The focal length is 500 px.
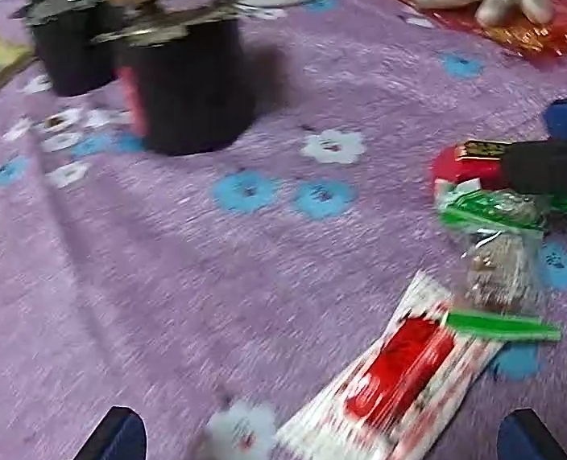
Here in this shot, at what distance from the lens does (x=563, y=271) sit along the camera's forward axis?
16.6 centimetres

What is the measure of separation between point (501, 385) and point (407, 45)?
19.7 cm

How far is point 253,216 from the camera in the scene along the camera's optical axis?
19.1 centimetres

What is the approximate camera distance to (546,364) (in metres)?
0.14

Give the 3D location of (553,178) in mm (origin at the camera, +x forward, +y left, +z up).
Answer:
(144, -87, 19)

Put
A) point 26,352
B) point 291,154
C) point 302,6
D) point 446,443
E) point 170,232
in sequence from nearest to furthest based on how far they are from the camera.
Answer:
point 446,443, point 26,352, point 170,232, point 291,154, point 302,6

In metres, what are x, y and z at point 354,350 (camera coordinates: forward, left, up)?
(0.153, -0.023, -0.038)

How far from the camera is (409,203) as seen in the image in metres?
0.19

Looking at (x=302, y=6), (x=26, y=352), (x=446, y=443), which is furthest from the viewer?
(x=302, y=6)

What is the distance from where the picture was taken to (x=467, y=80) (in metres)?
0.22

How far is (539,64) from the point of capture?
25.5 centimetres

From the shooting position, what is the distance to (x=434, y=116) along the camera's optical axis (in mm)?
227

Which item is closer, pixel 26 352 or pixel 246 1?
pixel 26 352

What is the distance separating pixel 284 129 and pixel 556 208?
124mm

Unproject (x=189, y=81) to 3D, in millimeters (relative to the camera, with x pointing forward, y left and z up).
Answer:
(196, 39, 62)

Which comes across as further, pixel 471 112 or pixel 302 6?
pixel 302 6

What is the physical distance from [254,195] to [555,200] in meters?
0.12

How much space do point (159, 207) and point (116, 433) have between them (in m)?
0.11

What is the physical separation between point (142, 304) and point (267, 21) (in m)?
0.22

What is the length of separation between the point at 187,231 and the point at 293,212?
0.04 metres

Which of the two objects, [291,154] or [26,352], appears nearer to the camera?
[26,352]

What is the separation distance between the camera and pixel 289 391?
145mm

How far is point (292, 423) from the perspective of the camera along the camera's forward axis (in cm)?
13.7
